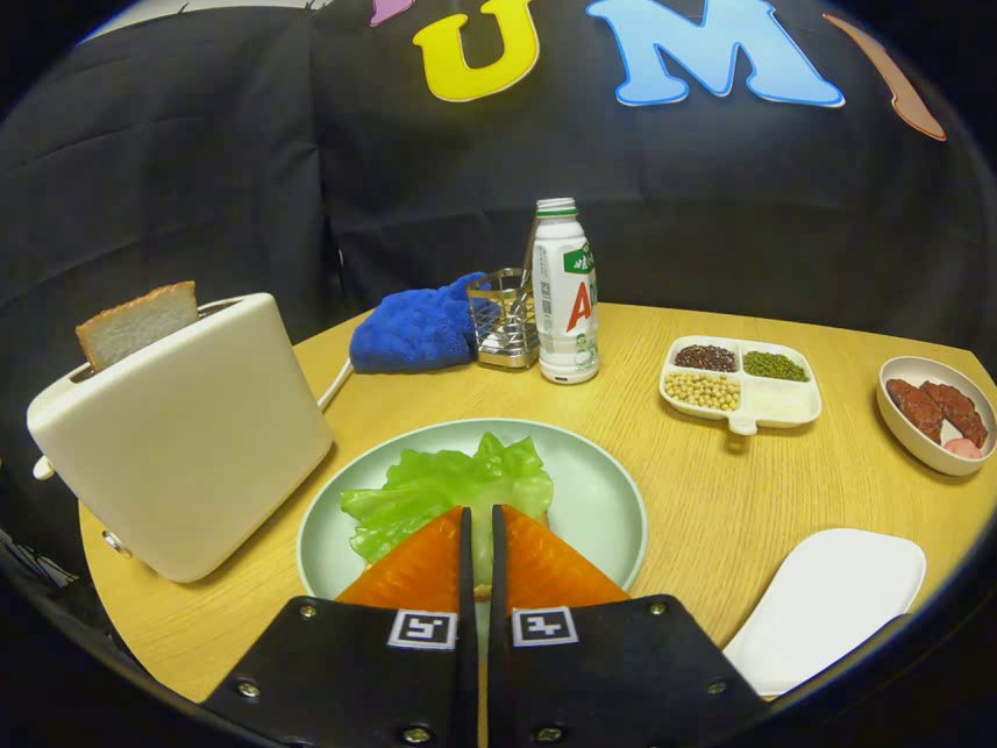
Query: To place the white bottle at the white toaster, would a person move it down or up in the picture?
a: down
b: up
Result: a
Query: Which direction in the image, down or up, should the white tray at (777, 401) be moved toward the plate at (596, 515)?
a: down
b: up
Result: a
Query: Pick right or left: which side of the white tray at (777, 401) is the white toaster on in the image?
a: left
b: right
Result: a
Query: In the image, should the blue cloth at (414, 335) move up or down to reach the plate at (596, 515)?
a: down
b: up
Result: a
Query: State whether the blue cloth at (414, 335) lies to the right or left of the plate at (596, 515) as seen in the image.
a: right
b: left
Result: b
Query: Can you tell me if the white bottle is right or left of the white tray at (777, 401) in this shot?
a: right
b: left
Result: b
Query: which direction in depth does the white toaster travel to get to the white bottle: farther from the camera or closer to it?
a: farther
b: closer
Result: a
